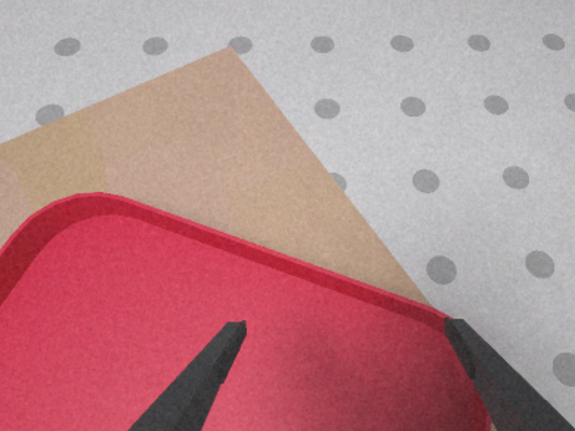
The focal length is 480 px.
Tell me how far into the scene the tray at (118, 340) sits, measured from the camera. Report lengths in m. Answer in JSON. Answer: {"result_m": 0.236}
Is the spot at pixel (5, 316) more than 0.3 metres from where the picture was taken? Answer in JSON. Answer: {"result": false}
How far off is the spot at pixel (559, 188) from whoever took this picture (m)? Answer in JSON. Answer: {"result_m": 0.261}
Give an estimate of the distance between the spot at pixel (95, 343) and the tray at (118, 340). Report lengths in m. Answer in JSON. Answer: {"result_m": 0.010}
